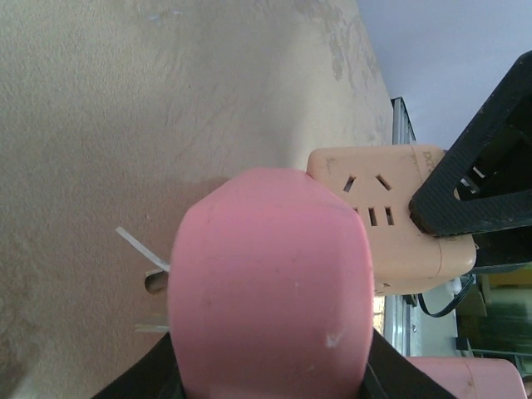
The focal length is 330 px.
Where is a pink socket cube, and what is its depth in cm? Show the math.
Location: (270, 284)
Edge pixels: (169, 283), (372, 283)
Size in the image = 372 - 169 = 203 px
True size ≈ 3.7 cm
Depth = focal length * true size / size in the image = 330 * 3.7 / 203 = 6.0 cm
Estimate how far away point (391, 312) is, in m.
0.382
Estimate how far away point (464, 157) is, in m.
0.120
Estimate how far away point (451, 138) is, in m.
0.738
